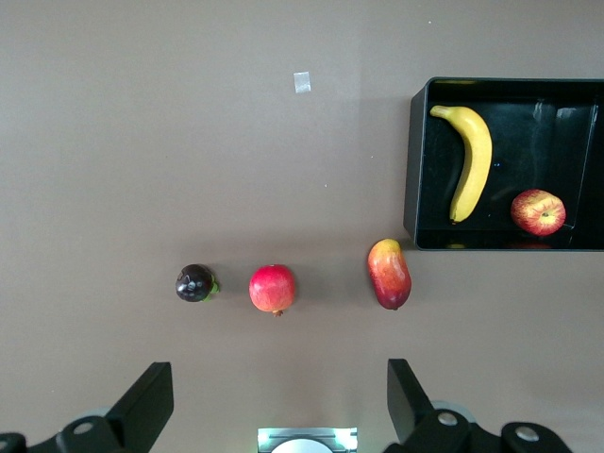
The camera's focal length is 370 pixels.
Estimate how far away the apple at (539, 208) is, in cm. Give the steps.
Actual span: about 6.5 cm
Edges: (528, 231), (548, 192)
Span in pixels = sqrt((548 - 528)^2 + (231 - 192)^2) = 44 px
Distance from the camera = focal length * actual span / span in pixels = 370 * 6.5 / 44 = 54.7 cm
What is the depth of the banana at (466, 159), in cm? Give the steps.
Actual span: about 15.7 cm
Edges: (456, 106), (475, 204)
Span in pixels = sqrt((475 - 456)^2 + (204 - 106)^2) = 100 px
Distance from the camera = focal length * actual span / span in pixels = 370 * 15.7 / 100 = 58.1 cm
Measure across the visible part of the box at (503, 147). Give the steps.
Actual span: about 24.3 cm
Edges: (503, 249), (504, 79)
Span in pixels = sqrt((504 - 503)^2 + (249 - 79)^2) = 170 px
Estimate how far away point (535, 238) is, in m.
0.597
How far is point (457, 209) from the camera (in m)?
0.588
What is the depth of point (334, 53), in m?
0.568
